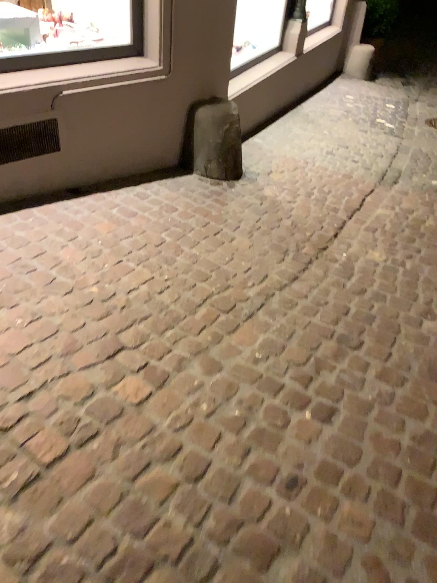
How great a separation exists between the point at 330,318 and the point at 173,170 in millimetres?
1600

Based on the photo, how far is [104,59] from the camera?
106 inches

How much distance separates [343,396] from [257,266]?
88 cm

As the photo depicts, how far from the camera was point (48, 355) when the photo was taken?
1691mm

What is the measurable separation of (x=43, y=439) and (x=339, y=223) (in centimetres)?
215

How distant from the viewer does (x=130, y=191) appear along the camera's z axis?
9.26 ft

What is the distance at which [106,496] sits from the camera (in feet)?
4.27

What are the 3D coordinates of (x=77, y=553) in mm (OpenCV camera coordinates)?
(-341, 651, 1168)

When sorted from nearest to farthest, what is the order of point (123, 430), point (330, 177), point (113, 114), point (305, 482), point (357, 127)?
point (305, 482)
point (123, 430)
point (113, 114)
point (330, 177)
point (357, 127)

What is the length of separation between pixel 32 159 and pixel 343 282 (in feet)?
5.58

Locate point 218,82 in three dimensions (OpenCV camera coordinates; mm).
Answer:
(6, -1373, 3250)

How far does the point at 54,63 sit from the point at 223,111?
3.42ft

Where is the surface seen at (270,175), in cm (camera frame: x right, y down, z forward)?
(38, -79, 344)

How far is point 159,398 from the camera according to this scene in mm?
1613

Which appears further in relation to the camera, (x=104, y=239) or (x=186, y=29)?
(x=186, y=29)

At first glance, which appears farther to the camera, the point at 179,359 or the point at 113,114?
the point at 113,114

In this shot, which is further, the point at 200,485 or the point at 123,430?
the point at 123,430

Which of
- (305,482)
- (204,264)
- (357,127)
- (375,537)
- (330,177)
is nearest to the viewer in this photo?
(375,537)

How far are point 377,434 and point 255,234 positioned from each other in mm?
1377

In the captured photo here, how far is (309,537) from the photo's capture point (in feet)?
4.09

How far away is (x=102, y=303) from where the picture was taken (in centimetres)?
198

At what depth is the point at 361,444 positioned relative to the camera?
1.52 m

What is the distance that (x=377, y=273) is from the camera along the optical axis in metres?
2.47
